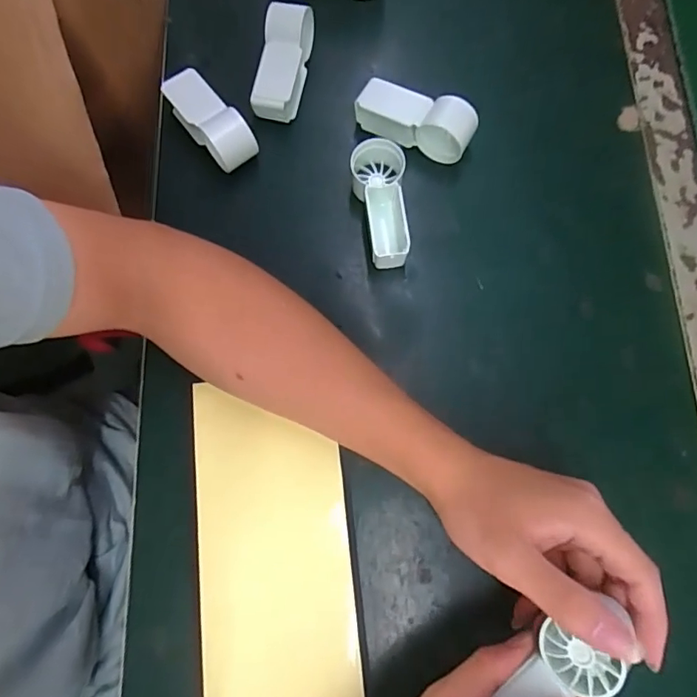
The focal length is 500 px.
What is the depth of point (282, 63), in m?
0.397
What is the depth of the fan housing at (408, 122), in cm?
39.8
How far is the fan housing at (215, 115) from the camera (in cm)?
40.3
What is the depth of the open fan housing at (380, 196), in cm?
38.2
